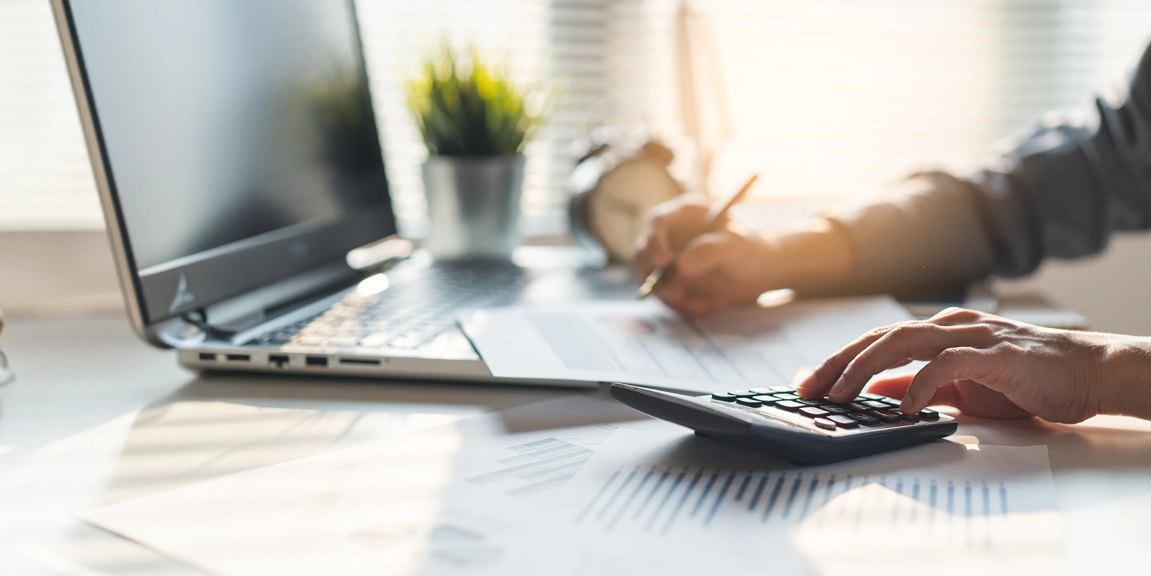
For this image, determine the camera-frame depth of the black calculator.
597 millimetres, roughly.
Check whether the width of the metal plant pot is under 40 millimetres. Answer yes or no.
no
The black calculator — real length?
Roughly 166 millimetres.
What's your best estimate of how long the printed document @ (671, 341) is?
279 millimetres end to end.
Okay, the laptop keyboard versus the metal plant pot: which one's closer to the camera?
Should be the laptop keyboard.
